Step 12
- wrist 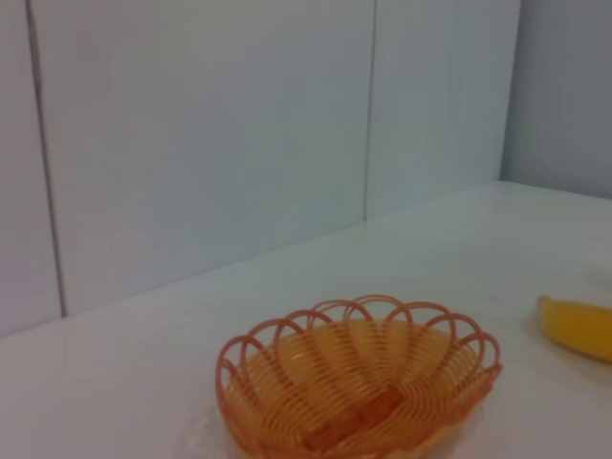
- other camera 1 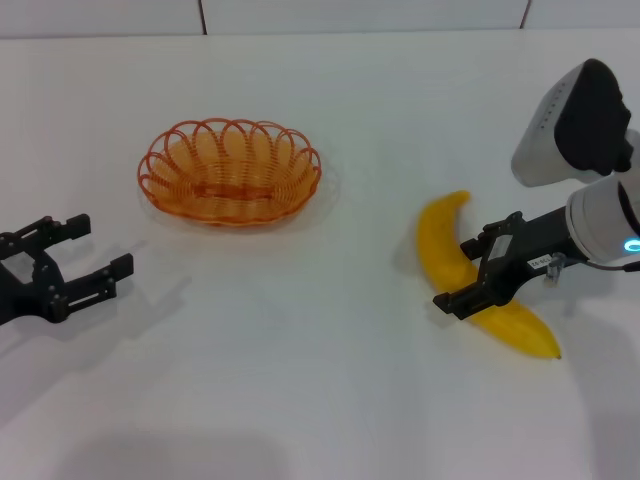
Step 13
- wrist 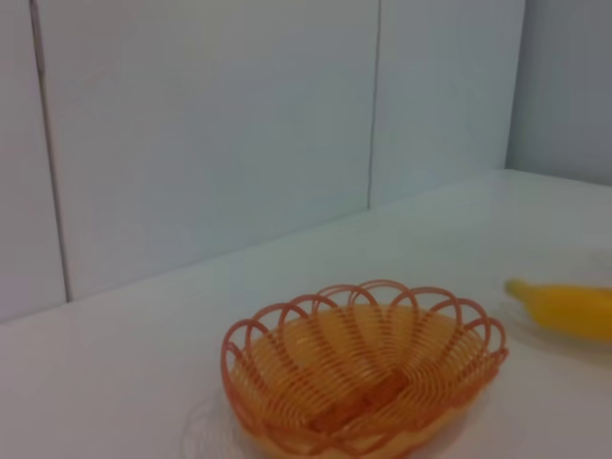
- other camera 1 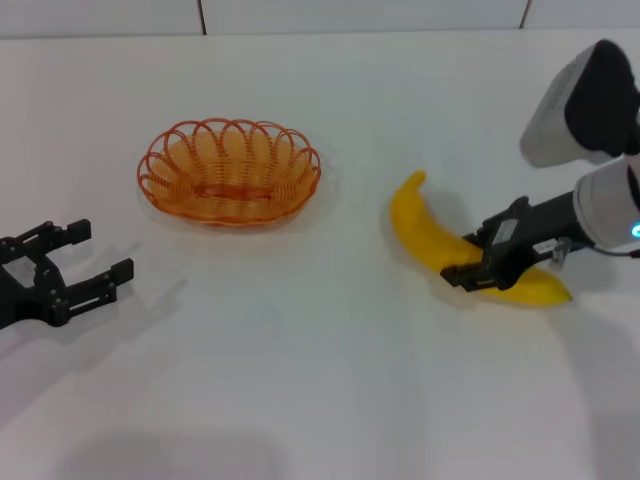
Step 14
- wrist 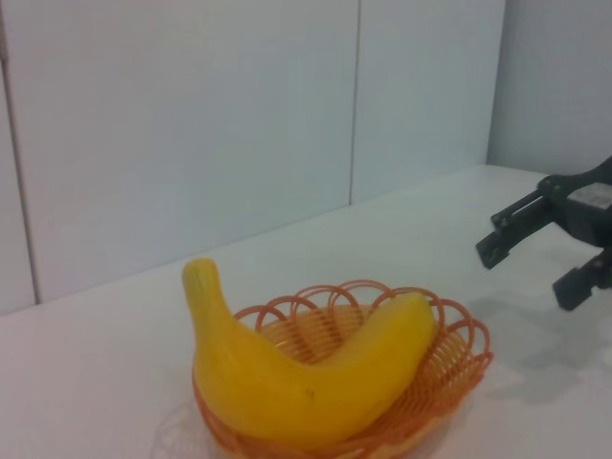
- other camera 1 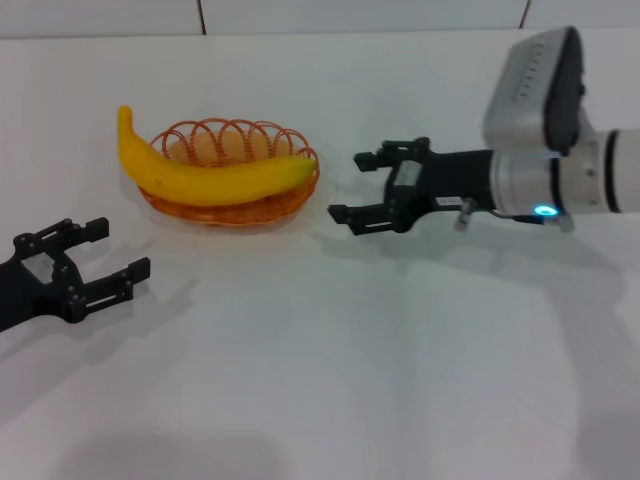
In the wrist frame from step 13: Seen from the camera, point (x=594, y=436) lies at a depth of 32.2 cm.
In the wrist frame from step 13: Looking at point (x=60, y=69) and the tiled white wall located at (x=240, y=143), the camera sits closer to point (x=60, y=69).
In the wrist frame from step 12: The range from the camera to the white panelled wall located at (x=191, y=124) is 50.8 cm.
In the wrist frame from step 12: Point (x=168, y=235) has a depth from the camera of 51.9 cm.
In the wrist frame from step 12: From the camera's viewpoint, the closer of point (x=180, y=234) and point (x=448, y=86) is point (x=180, y=234).
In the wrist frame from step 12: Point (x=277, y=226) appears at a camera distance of 62.1 cm.
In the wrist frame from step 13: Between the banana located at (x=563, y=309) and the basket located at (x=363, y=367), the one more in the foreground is the basket.
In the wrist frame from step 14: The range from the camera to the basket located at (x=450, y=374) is 33.2 cm.
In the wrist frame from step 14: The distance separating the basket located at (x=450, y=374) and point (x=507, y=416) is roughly 4.0 cm.
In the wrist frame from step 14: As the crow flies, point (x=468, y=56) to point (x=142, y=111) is 55.3 cm.
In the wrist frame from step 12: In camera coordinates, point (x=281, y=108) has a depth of 58.2 cm.
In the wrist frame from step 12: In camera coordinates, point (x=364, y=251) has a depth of 63.1 cm.
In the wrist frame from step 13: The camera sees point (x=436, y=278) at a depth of 52.5 cm.
